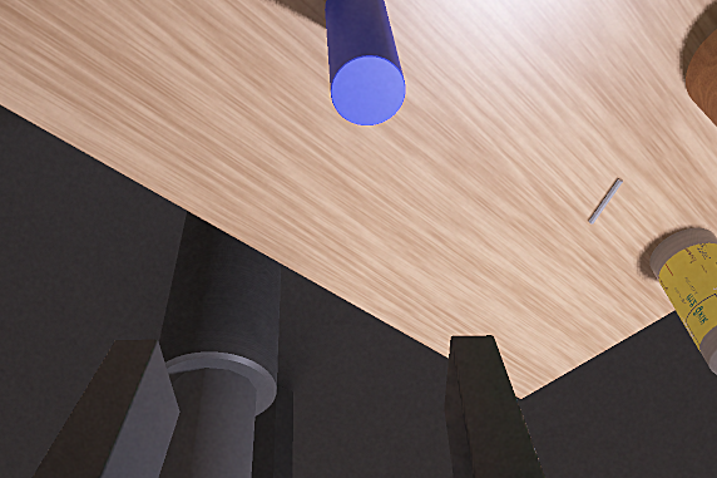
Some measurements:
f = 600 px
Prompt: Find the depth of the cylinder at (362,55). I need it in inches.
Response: Close to 8.2 in.

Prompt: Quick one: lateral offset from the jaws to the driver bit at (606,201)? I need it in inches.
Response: Something like 6.0 in to the right.

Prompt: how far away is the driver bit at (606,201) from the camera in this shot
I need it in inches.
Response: The camera is 14.2 in from the driver bit at (606,201).

